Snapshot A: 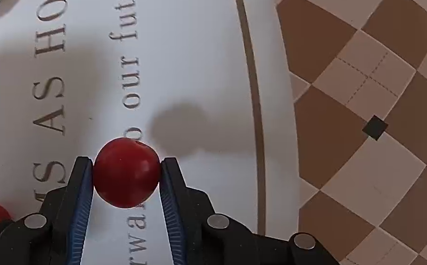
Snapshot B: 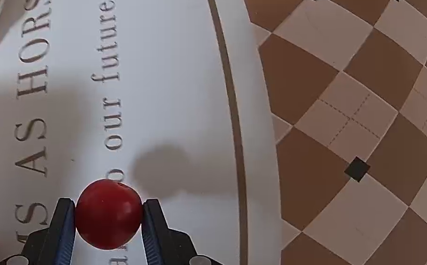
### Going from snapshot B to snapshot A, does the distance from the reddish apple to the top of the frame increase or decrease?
Decrease

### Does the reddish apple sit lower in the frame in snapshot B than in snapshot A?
Yes

